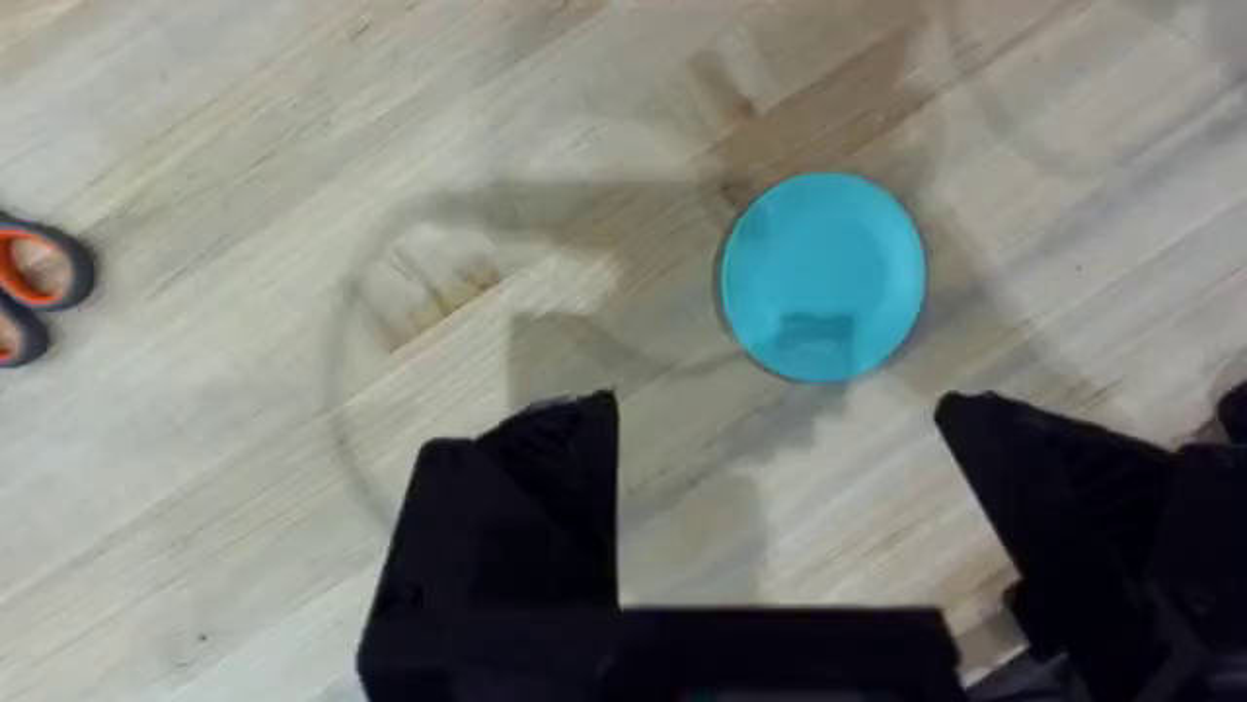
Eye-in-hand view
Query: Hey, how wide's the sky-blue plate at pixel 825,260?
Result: 0.12 m wide.
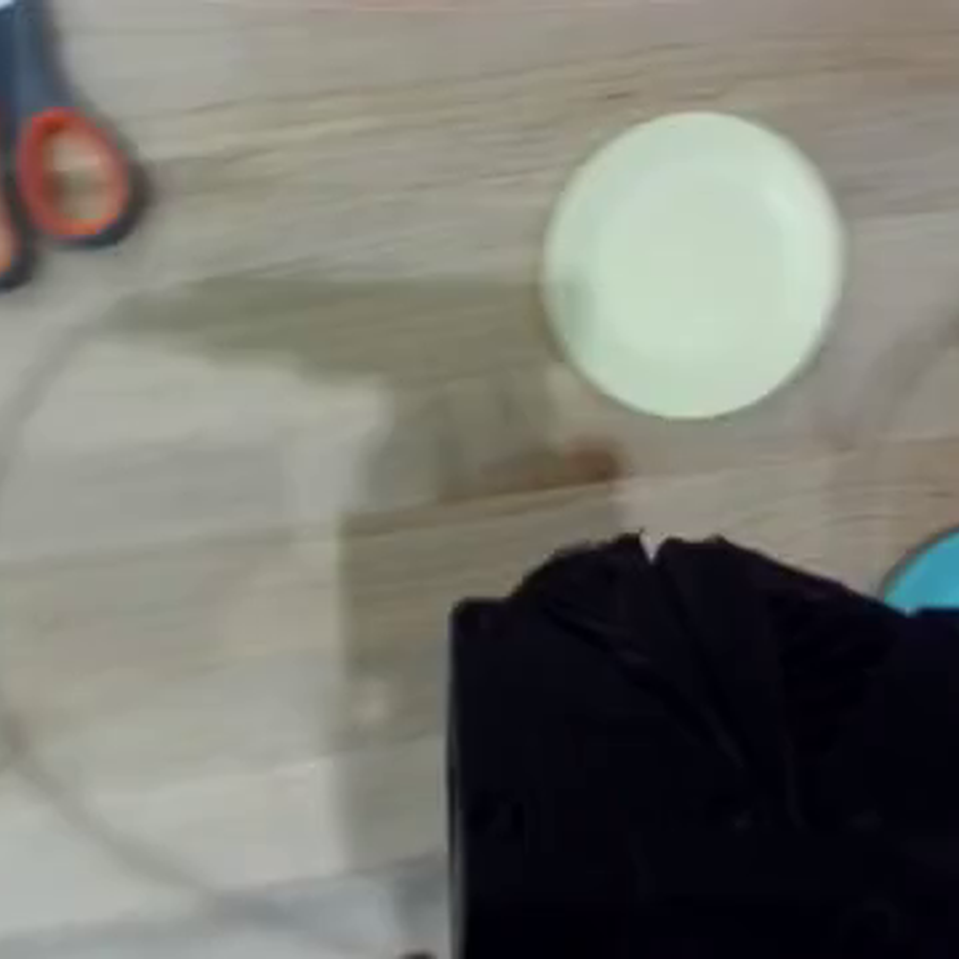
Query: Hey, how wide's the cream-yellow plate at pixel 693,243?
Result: 0.12 m wide.
